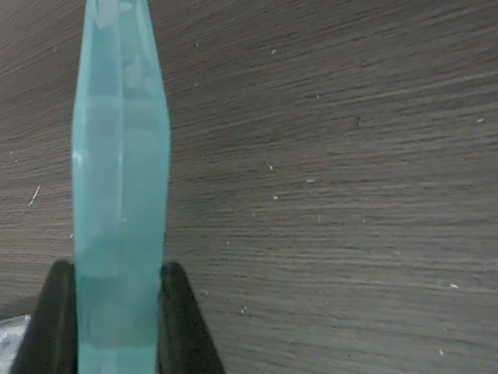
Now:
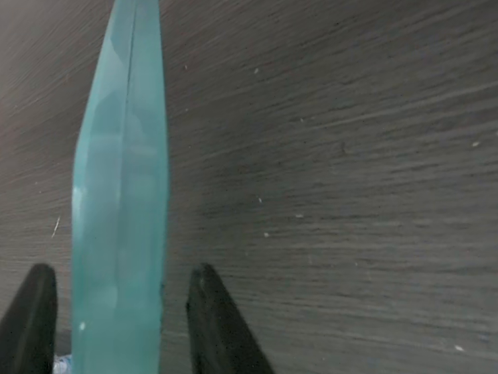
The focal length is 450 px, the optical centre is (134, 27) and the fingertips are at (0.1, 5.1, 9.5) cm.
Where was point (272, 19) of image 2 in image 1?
[294, 5]
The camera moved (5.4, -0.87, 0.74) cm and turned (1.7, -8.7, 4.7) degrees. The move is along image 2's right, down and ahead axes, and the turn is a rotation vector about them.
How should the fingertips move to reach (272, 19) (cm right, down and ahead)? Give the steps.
Same point in image 1: (294, 5)
Lens distortion: small
Without the rotation = (294, 5) rotated by (-1.7, 8.7, -4.7) degrees = (374, 0)
Shift in x = 374 - 272 = 102 px
Pixels from centre = 374 - 134 = 240 px
Depth = (focal length · move right - pixels from centre · move ahead) / shift = (450 · 5.4 - 240 · 0.74) / 102 = (2430 - 177.6) / 102 = 2252.4 / 102 = 22.1 cm
Right of the camera = (x - centre x) · depth / focal length = (272 - 134) · 22.1 / 450 = 6.8 cm
Down from the camera = (y - centre y) · depth / focal length = (19 - 27) · 22.1 / 450 = -0.4 cm
From the fingertips = (right, down, depth) - fingertips = (6.8, -0.4, 22.1) - (0.1, 5.1, 9.5) = (6.7, -5.5, 12.6) cm
Is that point where the fingertips would close? no
